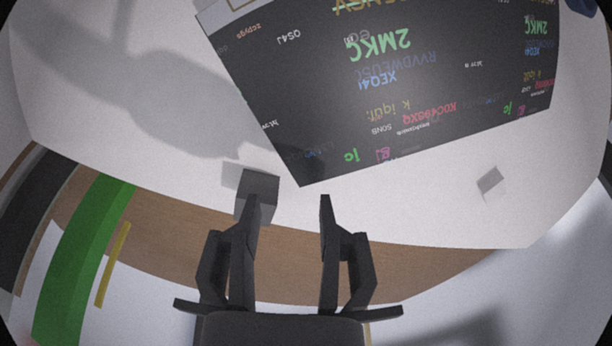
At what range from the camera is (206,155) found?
0.166 m

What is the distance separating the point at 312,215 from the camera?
0.747ft

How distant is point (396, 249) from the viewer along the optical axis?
6.452 ft

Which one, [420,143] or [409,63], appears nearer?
[409,63]

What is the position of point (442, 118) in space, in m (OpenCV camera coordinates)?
(0.083, -0.033, 0.106)

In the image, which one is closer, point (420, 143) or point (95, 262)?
point (420, 143)

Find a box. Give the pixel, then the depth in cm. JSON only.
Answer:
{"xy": [382, 73], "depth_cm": 9.0}

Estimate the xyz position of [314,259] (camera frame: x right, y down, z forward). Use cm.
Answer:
(8.5, 89.3, 202.4)

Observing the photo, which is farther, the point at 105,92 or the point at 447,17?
the point at 105,92

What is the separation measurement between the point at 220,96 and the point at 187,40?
47 mm

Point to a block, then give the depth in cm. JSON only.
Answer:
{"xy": [264, 191], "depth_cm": 16.7}

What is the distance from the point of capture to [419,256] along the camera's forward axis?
7.232 feet

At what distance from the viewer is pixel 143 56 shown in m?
0.101

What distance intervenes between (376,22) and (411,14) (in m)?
0.019

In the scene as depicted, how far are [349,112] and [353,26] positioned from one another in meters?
0.045

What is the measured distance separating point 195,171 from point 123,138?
87 mm

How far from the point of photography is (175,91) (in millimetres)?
124

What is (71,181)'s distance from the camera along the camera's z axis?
47.20 inches

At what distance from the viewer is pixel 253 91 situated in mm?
97
